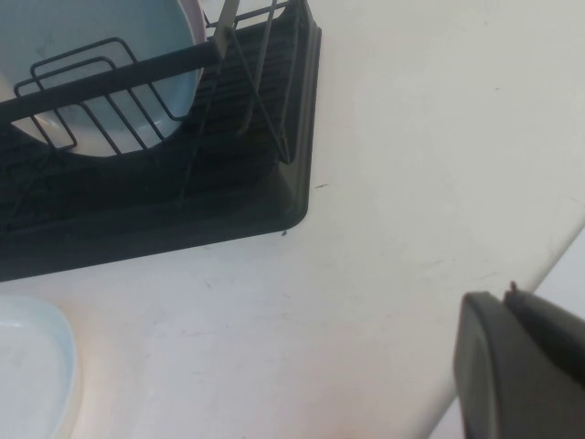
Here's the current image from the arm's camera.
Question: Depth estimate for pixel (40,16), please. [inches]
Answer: 18.0 in

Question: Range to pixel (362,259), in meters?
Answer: 0.325 m

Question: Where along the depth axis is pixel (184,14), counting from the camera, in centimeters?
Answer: 40.5 cm

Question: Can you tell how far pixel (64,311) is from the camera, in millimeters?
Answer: 377 mm

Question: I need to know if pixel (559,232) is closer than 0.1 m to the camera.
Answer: nope

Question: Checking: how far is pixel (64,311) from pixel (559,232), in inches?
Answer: 12.3 in

